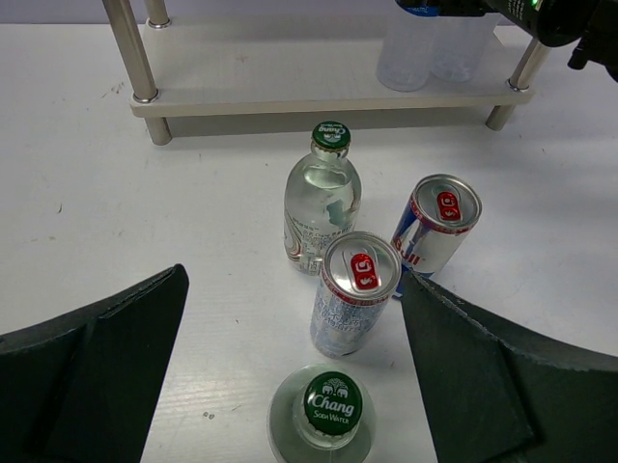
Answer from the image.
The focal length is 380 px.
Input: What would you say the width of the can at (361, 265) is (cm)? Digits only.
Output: 4.6
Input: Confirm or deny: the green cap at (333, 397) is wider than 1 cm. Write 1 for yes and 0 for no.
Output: 1
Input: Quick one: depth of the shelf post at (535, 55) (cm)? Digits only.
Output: 44.3
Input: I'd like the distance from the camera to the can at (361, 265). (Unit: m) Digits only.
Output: 0.247
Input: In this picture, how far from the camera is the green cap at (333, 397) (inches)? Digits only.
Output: 6.6
